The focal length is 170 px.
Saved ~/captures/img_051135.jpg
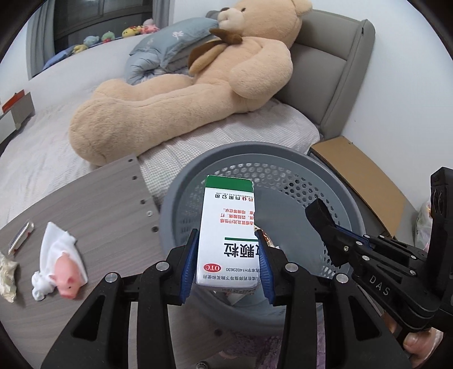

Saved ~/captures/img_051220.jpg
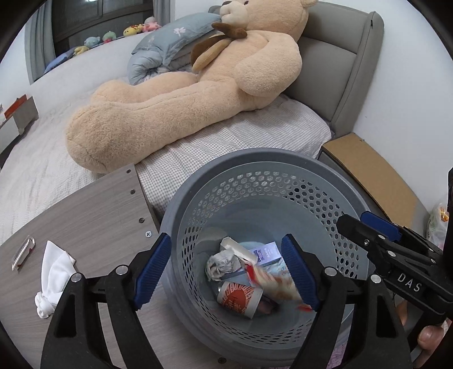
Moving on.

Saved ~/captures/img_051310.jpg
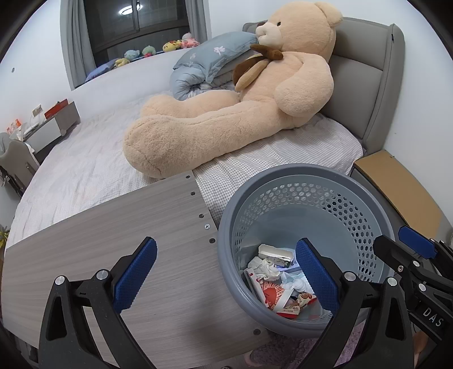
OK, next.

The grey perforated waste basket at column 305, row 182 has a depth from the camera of 293 millimeters.
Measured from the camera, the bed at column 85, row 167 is 582 millimeters away.
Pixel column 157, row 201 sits 285 millimeters from the camera.
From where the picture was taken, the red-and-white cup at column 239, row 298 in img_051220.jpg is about 282 millimeters away.
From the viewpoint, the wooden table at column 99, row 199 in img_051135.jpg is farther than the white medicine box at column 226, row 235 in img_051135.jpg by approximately 100 millimeters.
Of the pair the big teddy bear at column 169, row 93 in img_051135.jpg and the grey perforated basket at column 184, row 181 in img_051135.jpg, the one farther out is the big teddy bear.
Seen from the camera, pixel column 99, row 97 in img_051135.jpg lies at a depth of 415 millimeters.
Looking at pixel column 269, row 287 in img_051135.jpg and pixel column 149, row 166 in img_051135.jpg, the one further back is pixel column 149, row 166 in img_051135.jpg.
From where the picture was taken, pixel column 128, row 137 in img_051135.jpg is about 333 millimeters away.
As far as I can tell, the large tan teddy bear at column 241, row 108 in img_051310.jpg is 523 millimeters from the camera.
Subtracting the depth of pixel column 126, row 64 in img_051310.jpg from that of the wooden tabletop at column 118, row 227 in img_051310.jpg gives -838 millimeters.
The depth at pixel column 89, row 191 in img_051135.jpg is 209 millimeters.
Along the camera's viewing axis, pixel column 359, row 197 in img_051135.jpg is 496 millimeters out.
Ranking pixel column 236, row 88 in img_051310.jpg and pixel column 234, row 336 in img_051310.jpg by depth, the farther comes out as pixel column 236, row 88 in img_051310.jpg.
